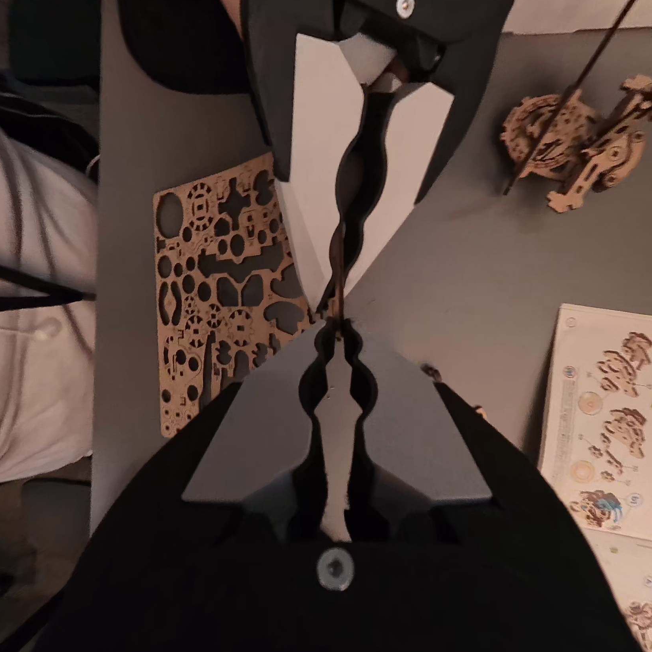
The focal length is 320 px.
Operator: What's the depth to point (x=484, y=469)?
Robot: About 0.066 metres from the camera.
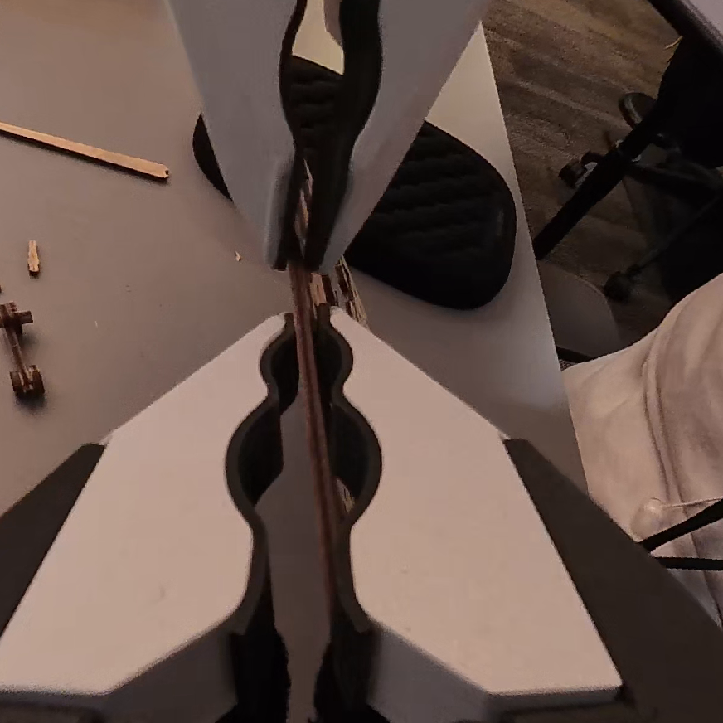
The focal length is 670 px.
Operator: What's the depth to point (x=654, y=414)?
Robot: About 0.392 metres from the camera.
